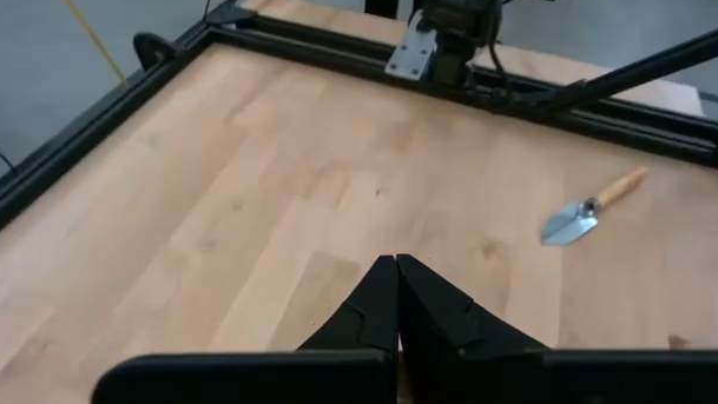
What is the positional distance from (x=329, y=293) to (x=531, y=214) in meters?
0.237

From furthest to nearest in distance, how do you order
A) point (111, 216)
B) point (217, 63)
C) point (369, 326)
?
point (217, 63) > point (111, 216) > point (369, 326)

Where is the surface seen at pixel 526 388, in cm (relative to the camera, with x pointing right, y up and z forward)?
(1.7, -1.9, 3.8)

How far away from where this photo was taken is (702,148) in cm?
47.5

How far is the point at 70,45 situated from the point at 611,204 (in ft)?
8.687

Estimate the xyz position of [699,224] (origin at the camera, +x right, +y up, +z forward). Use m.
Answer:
(0.378, -0.025, 0.422)

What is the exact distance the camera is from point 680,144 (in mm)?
478

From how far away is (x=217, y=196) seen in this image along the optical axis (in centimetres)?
41.4

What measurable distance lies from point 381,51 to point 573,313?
430 millimetres

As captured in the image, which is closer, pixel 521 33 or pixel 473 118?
pixel 473 118

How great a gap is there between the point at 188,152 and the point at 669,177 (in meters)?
0.584

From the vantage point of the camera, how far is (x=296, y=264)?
1.210ft

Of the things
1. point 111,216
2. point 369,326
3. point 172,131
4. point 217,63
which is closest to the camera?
point 369,326

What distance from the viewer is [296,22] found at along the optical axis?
60.6cm

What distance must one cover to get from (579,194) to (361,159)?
0.256 m

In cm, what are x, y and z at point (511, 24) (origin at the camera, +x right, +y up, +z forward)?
(95.4, 111.7, 238.1)

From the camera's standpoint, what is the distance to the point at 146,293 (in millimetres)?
343

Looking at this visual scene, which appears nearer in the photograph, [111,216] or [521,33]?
[111,216]

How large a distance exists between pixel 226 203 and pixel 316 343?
37.5cm

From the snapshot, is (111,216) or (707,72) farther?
(707,72)

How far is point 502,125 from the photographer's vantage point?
50.7 cm

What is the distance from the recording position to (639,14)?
2.510 meters

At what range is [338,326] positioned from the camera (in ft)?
0.215
